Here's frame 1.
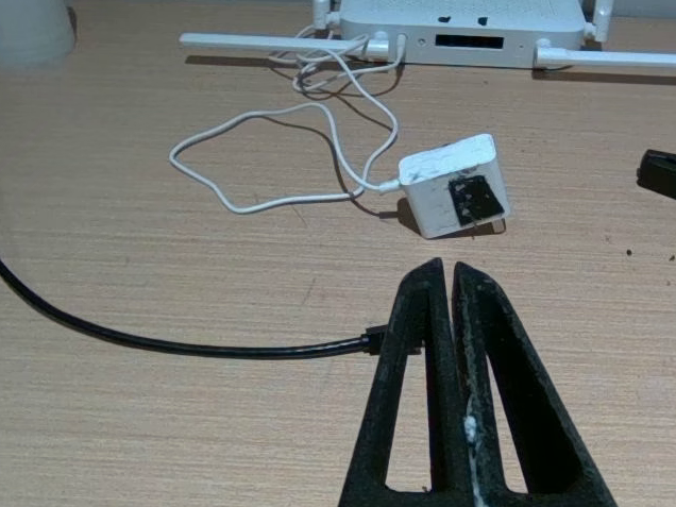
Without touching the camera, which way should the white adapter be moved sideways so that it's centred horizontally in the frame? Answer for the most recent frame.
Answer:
left
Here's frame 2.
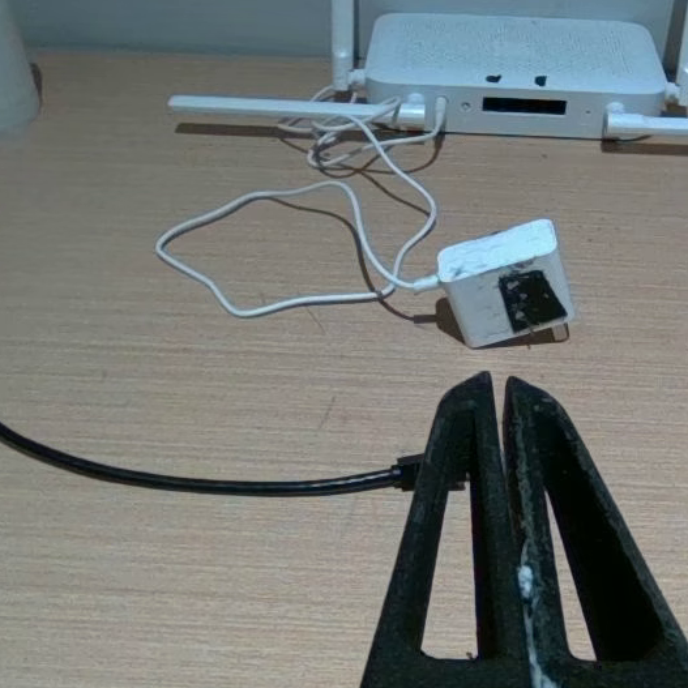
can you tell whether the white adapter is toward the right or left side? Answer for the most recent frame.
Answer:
right
